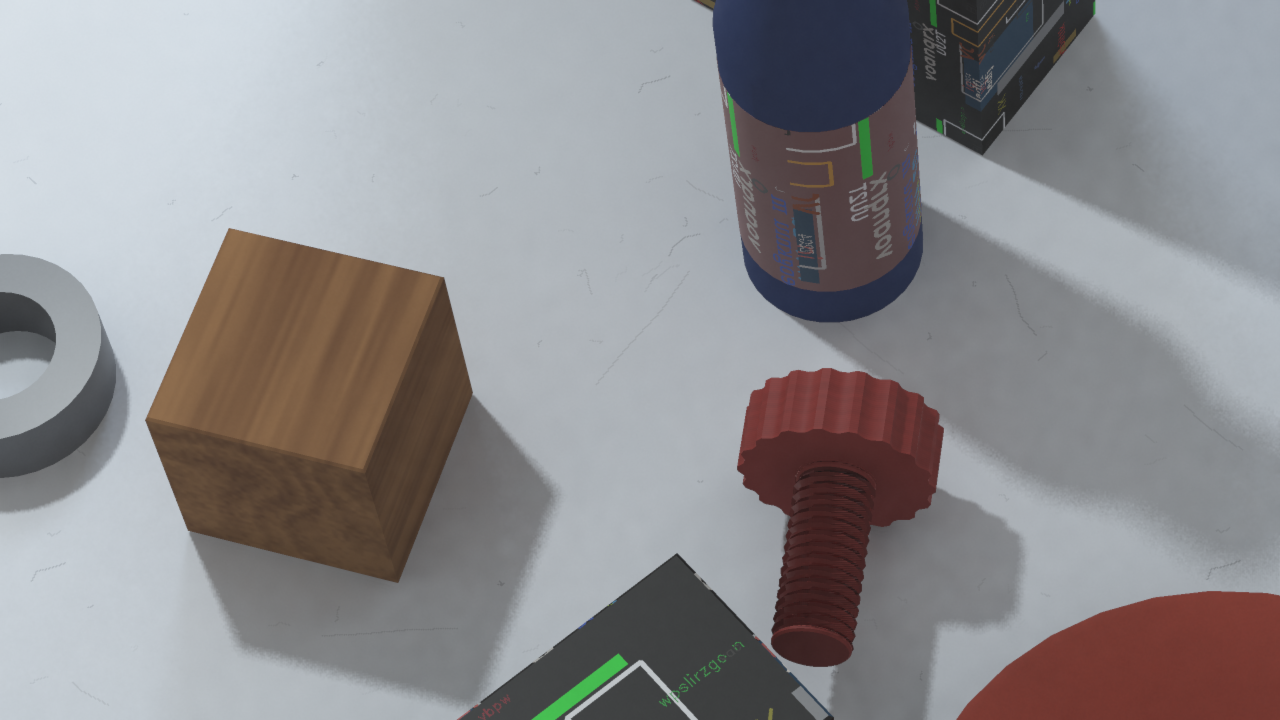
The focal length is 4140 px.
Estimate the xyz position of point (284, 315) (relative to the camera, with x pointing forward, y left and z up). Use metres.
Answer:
(0.993, 0.085, 0.011)

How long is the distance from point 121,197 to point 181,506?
0.105 metres

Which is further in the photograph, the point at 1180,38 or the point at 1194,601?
the point at 1180,38

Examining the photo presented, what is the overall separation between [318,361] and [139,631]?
0.087 metres

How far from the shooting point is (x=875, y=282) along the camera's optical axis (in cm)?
103.2

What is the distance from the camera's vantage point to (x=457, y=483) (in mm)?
1030

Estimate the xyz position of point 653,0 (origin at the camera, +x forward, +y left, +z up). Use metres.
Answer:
(1.100, -0.004, 0.096)

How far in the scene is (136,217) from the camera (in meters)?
1.080

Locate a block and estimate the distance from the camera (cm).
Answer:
(312, 404), 97.9 cm

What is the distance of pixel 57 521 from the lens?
1035 millimetres

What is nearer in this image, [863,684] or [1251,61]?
[863,684]

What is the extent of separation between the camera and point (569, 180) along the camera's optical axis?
3.521 feet

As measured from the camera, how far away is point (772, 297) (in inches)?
41.12

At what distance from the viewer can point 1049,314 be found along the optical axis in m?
1.039

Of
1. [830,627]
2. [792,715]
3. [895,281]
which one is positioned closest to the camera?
[792,715]

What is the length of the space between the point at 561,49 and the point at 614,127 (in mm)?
29

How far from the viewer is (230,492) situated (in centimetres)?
100.2

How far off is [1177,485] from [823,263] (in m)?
0.102
